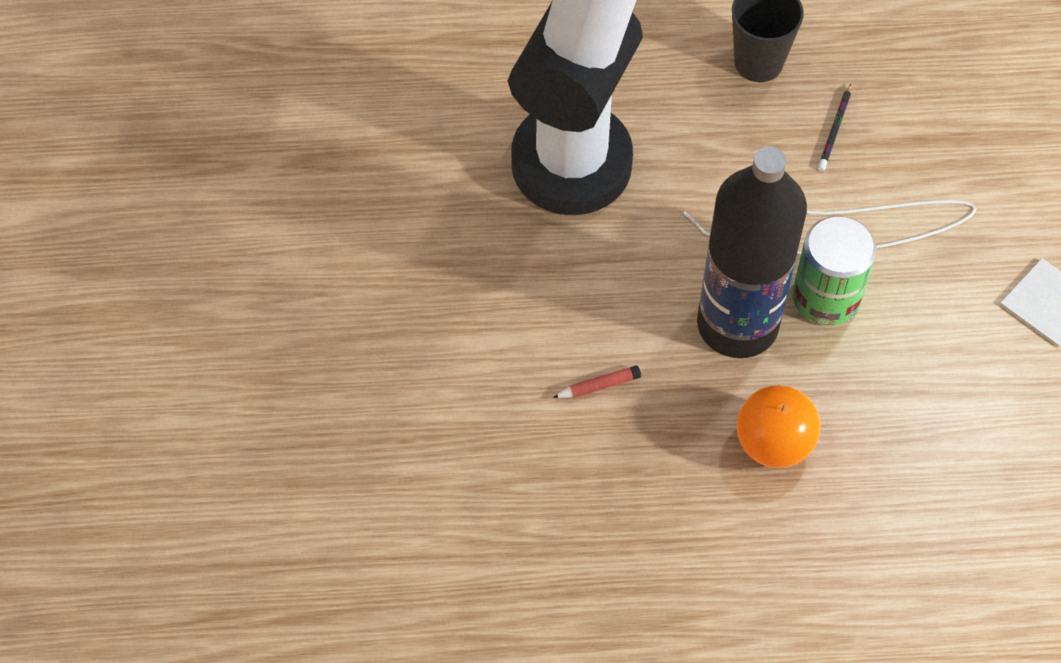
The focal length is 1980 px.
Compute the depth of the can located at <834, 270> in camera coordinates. About 2.01 meters.
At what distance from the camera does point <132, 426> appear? It's about 2.05 meters away.
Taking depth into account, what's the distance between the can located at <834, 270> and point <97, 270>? About 0.79 meters, straight-line.
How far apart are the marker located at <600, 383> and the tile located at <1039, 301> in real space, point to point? 0.48 meters or so.
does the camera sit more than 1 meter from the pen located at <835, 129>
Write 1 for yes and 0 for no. 1
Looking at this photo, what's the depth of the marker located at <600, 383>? Maybe 2.06 meters.
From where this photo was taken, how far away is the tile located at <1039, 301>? It's roughly 2.11 meters from the lens.
